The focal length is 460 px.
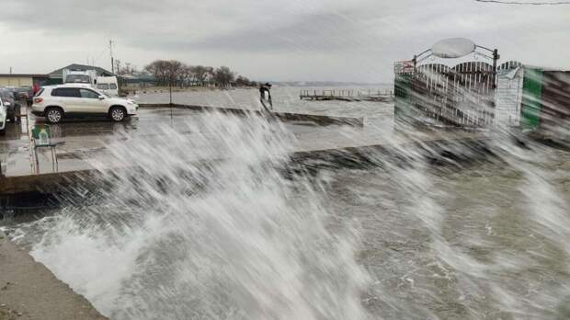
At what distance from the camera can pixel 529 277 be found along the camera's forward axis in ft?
19.3

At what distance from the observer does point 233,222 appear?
324 inches

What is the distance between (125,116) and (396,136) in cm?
1323

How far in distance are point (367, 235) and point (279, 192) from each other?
3.15 m

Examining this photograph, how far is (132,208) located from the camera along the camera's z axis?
8.87 meters

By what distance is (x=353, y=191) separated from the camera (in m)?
10.3

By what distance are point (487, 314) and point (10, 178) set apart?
8016mm

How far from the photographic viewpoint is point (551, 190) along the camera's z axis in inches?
405

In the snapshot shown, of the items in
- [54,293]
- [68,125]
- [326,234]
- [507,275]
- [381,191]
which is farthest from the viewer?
[68,125]

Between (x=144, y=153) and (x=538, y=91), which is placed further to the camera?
(x=538, y=91)

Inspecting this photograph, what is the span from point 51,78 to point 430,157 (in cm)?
5884

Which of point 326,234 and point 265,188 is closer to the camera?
point 326,234

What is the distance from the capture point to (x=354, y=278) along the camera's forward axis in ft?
19.1

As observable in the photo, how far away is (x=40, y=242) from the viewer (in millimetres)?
7051

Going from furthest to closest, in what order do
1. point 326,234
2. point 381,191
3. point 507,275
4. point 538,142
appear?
1. point 538,142
2. point 381,191
3. point 326,234
4. point 507,275

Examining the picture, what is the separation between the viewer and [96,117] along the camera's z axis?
840 inches

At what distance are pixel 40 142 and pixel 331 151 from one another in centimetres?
667

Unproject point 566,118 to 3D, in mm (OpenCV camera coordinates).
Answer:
(9038, -1342, 14773)

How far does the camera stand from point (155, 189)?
9.70 m

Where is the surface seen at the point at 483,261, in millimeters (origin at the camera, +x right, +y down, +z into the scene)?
(2735, 1403, 6359)

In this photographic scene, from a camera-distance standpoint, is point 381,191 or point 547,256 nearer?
point 547,256

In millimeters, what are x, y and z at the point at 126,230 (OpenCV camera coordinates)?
(-2645, 1173, 7684)

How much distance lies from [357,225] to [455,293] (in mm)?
2636
